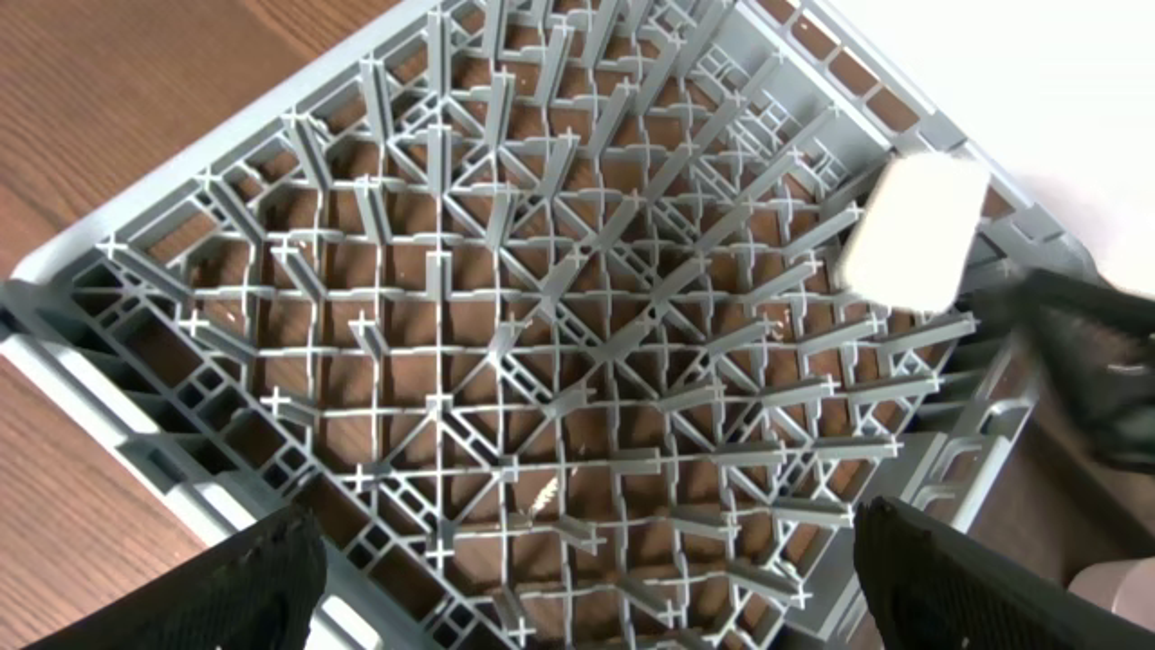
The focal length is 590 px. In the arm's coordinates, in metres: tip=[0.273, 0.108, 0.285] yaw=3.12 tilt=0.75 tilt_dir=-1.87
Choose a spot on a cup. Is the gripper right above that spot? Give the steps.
Cup: at (917, 224)
Going straight down, the gripper lands at: (465, 493)
Error right in the picture ≈ 0.266 m
Error up in the picture ≈ 0.166 m
Picture right, in the arm's axes = (cos(yaw), sin(yaw)) = (cos(3.12), sin(3.12)) = (-1.000, 0.022)
Picture up, in the arm's axes = (-sin(yaw), cos(yaw)) = (-0.022, -1.000)
Move = error right × picture right + error up × picture up = 0.266 × (-1.000, 0.022) + 0.166 × (-0.022, -1.000) = (-0.270, -0.160) m
New position = tip + move = (0.273, 0.108) + (-0.270, -0.160) = (0.003, -0.052) m
Distance to move = √((-0.270)² + (-0.160)²) = 0.314 m
Lined up (within 0.02 m)? 0.314 ≥ 0.02, so no
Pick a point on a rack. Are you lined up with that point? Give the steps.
Rack: at (109, 343)
Going straight down, the gripper lands at: (465, 493)
Error right in the picture ≈ -0.208 m
Error up in the picture ≈ 0.082 m
Picture right, in the arm's axes = (cos(yaw), sin(yaw)) = (cos(3.12), sin(3.12)) = (-1.000, 0.022)
Picture up, in the arm's axes = (-sin(yaw), cos(yaw)) = (-0.022, -1.000)
Move = error right × picture right + error up × picture up = -0.208 × (-1.000, 0.022) + 0.082 × (-0.022, -1.000) = (0.206, -0.087) m
New position = tip + move = (0.273, 0.108) + (0.206, -0.087) = (0.479, 0.021) m
Distance to move = √(0.206² + (-0.087)²) = 0.224 m
Lined up (within 0.02 m)? 0.224 ≥ 0.02, so no
